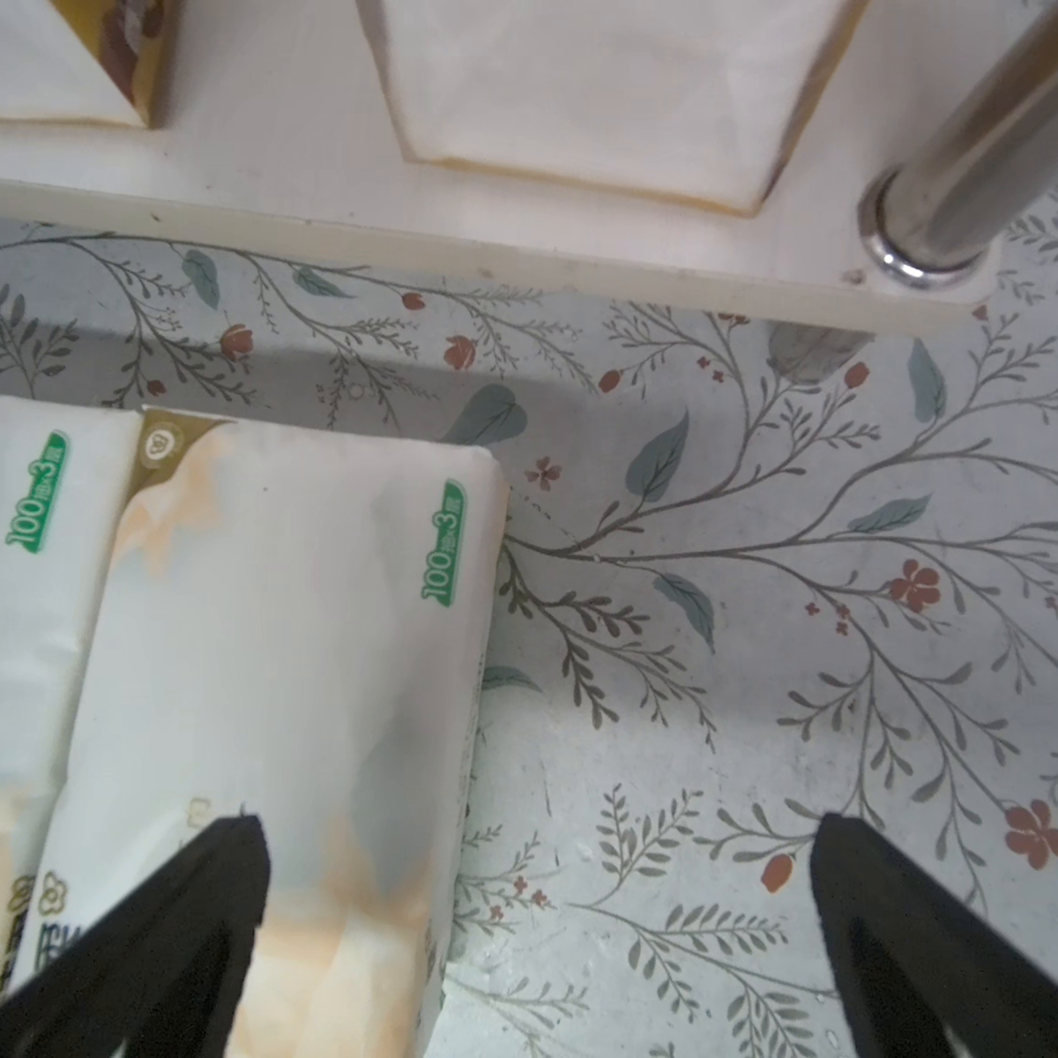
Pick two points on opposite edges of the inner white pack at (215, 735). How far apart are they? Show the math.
Real size ≈ 8.9 cm
Edges: (77, 717), (468, 768)
Size in pixels = √((468 − 77)² + (768 − 717)²) = 394 px
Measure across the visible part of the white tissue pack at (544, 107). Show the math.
Real size ≈ 8.5 cm
Edges: (391, 107), (814, 107)
Size in pixels = 814 − 391 = 423 px
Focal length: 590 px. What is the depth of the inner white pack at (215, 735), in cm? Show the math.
Distance = focal length × real size ÷ size in pixels = 590 × 8.9 ÷ 394 = 13.3 cm
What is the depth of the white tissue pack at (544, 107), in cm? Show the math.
Distance = focal length × real size ÷ size in pixels = 590 × 8.5 ÷ 423 = 11.9 cm
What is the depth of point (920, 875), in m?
0.078
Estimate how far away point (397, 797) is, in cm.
12.9
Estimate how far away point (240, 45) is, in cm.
15.0
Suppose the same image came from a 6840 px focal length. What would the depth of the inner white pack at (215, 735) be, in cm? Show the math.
Distance = focal length × real size ÷ size in pixels = 6840 × 8.9 ÷ 394 = 154.5 cm
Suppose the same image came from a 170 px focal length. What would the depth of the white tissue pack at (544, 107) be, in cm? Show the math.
Distance = focal length × real size ÷ size in pixels = 170 × 8.5 ÷ 423 = 3.4 cm
